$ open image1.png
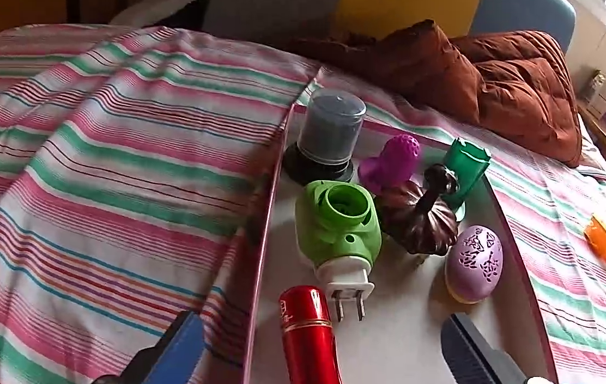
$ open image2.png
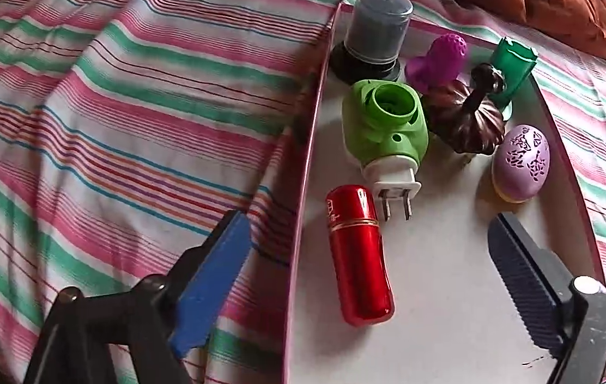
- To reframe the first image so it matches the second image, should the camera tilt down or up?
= down
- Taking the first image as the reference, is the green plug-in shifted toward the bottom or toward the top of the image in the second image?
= toward the top
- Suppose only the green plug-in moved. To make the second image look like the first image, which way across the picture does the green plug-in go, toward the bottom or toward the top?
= toward the bottom
